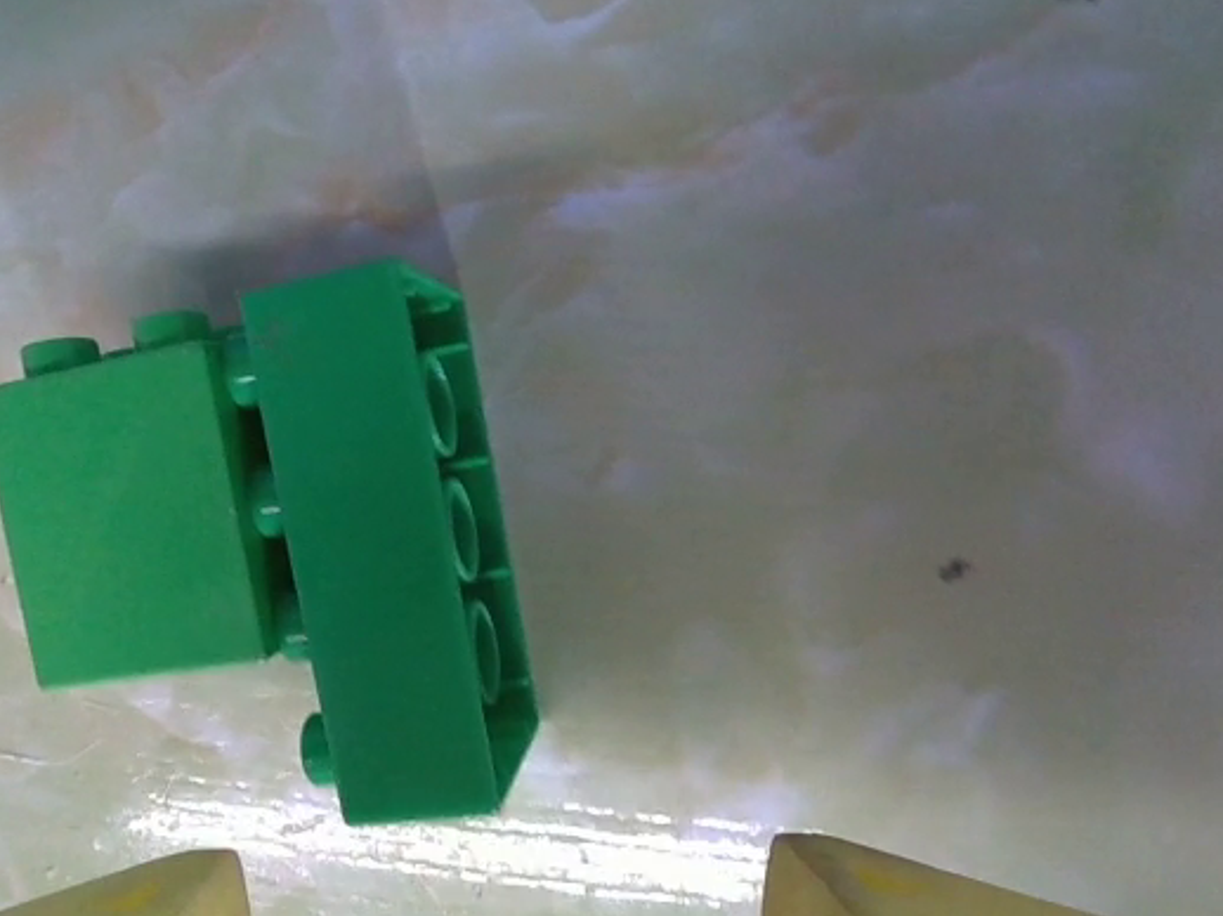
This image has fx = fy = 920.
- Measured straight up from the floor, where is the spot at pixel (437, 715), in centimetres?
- 3.2 cm
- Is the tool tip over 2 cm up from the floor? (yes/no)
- yes
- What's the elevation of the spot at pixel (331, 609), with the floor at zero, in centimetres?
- 3.1 cm
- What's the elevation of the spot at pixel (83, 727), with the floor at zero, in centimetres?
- 0.0 cm
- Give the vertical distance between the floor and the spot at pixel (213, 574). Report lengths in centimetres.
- 3.2 cm
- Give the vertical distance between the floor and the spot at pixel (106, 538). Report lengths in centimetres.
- 3.1 cm
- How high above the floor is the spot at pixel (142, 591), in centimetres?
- 3.2 cm
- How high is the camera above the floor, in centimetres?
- 12.9 cm
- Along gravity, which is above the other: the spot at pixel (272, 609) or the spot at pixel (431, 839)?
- the spot at pixel (272, 609)
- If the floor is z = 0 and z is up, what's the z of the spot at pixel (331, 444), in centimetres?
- 3.1 cm
